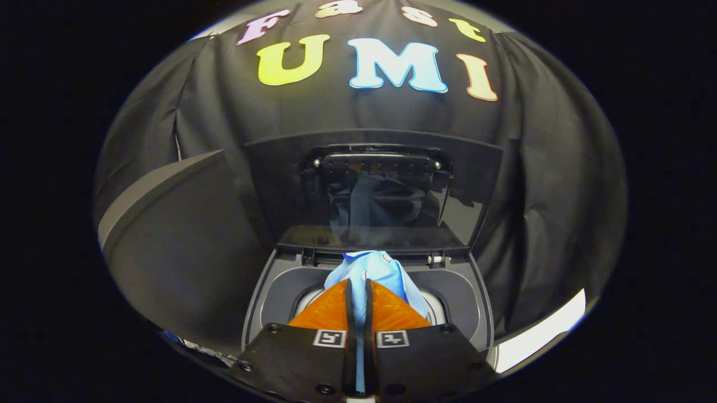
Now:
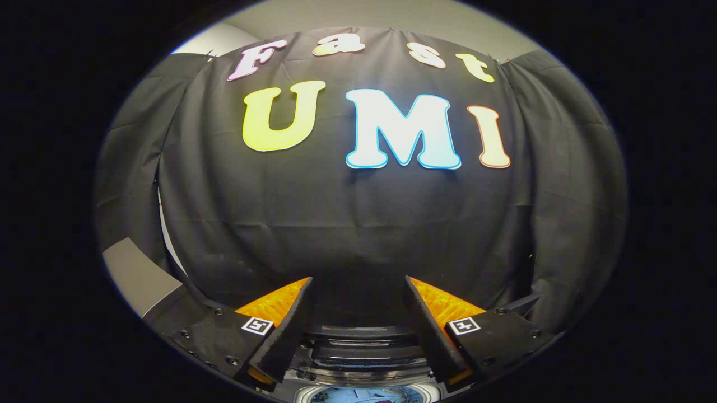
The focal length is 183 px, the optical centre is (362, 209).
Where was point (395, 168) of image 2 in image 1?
[391, 89]
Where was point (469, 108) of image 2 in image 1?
[458, 55]
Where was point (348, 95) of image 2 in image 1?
[350, 42]
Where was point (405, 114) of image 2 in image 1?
[398, 54]
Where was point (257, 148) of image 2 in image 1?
[272, 83]
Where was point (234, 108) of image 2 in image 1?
[247, 61]
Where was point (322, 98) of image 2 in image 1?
[327, 46]
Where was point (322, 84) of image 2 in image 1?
[327, 36]
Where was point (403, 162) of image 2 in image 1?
[397, 84]
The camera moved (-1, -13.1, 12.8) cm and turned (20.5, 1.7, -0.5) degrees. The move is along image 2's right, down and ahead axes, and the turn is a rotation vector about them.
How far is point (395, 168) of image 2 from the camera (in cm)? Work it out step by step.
Same point in image 1: (391, 89)
Lens distortion: too large to triangulate
Depth ~ 51.6 cm
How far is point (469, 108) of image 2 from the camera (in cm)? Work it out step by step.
Same point in image 1: (458, 55)
Lens distortion: too large to triangulate
Depth ~ 49.0 cm
